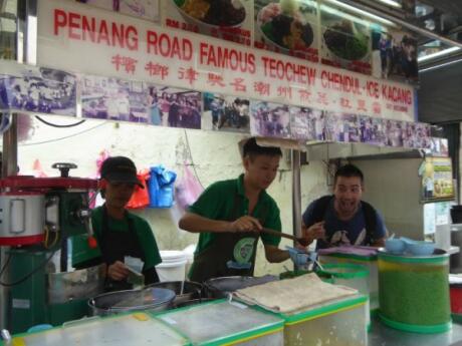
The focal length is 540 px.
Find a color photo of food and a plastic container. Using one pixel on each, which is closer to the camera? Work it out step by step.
Color photo of food: at (345, 40), depth ≈ 279.1 cm
Plastic container: at (106, 333), depth ≈ 157.0 cm
Compare the depths: 157.0 < 279.1
Answer: plastic container
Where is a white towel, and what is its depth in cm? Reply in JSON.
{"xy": [293, 294], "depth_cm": 183.2}
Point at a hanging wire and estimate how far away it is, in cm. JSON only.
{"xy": [192, 159], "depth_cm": 478.5}
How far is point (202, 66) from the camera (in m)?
2.26
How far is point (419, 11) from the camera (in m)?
2.86
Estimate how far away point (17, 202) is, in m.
1.72
